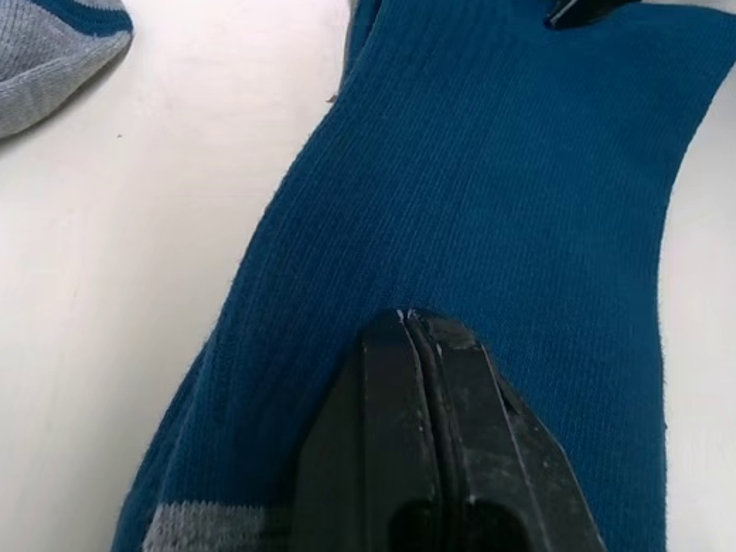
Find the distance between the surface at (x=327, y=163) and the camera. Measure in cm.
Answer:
About 10.8 centimetres.
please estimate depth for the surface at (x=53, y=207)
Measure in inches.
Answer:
It's 4.8 inches away.
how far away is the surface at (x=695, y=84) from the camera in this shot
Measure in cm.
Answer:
Roughly 14.4 centimetres from the viewpoint.
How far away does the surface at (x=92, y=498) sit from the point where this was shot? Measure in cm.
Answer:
Somewhere near 9.2 centimetres.
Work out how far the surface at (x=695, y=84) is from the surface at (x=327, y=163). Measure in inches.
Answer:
Best guess: 4.0 inches.
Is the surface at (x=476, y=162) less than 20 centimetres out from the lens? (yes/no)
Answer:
yes
